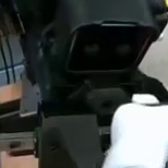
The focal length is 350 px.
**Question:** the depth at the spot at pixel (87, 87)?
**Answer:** 219 mm.

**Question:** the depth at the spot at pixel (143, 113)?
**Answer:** 112 mm.

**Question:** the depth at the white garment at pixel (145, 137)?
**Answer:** 101 mm.

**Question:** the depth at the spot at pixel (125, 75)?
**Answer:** 225 mm.

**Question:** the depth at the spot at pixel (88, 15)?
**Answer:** 185 mm.

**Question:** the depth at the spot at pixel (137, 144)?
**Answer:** 98 mm.

